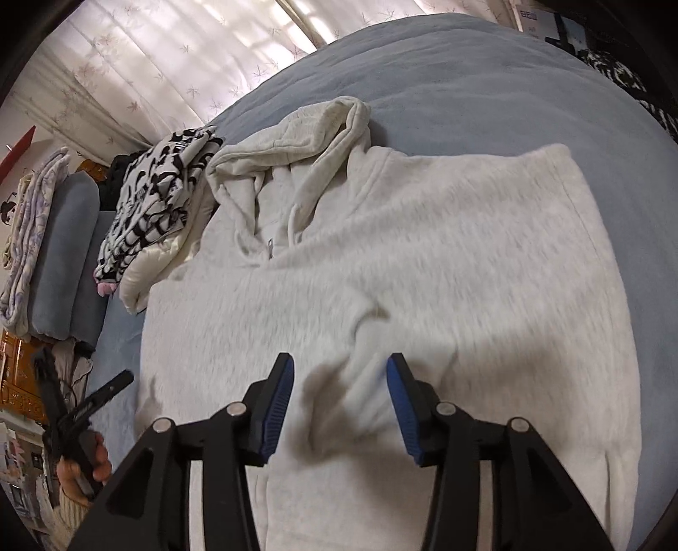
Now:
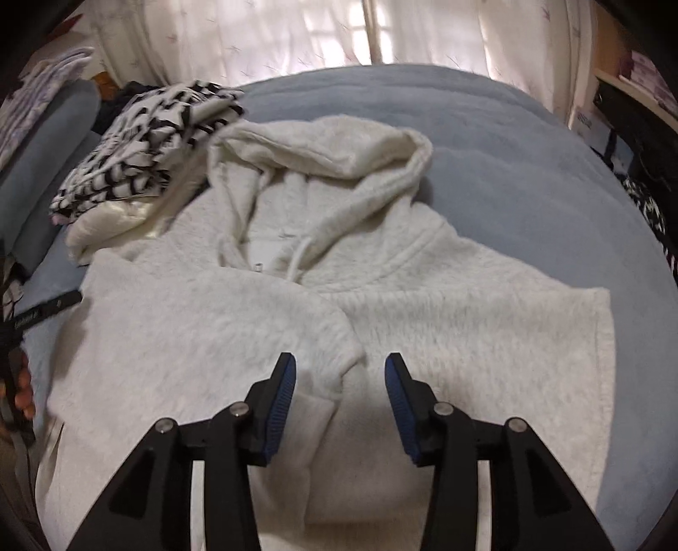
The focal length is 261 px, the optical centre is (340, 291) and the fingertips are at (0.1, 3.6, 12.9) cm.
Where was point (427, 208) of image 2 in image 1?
[377, 147]
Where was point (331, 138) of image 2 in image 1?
[293, 130]
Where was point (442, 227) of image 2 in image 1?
[389, 155]
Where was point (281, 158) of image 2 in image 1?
[262, 162]
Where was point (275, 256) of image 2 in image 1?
[277, 228]
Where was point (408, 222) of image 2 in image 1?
[361, 163]
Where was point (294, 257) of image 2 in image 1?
[289, 222]
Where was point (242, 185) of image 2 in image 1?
[241, 193]
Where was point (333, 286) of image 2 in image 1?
[322, 230]
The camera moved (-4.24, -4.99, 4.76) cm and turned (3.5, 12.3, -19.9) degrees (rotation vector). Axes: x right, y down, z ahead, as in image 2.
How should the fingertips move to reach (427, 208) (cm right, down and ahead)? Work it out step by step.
In image 1: (377, 147)
Lens distortion: too large to triangulate
Estimated depth ≈ 20.1 cm
Right of the camera ≈ 7.3 cm
Down from the camera ≈ -6.9 cm
From the fingertips = (right, down, depth) − fingertips = (7.3, -6.9, 20.1) − (0.1, 3.6, 12.9) = (7.2, -10.5, 7.2) cm
If I closed now, would that point be between the fingertips? no
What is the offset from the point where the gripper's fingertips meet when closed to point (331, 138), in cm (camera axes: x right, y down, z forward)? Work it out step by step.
In image 1: (293, 130)
Lens distortion: too large to triangulate
Estimated depth ≈ 24.9 cm
Right of the camera ≈ -1.0 cm
Down from the camera ≈ -16.7 cm
From the fingertips = (right, down, depth) − fingertips = (-1.0, -16.7, 24.9) − (0.1, 3.6, 12.9) = (-1.1, -20.3, 12.0) cm
If I closed now, would that point be between the fingertips? no
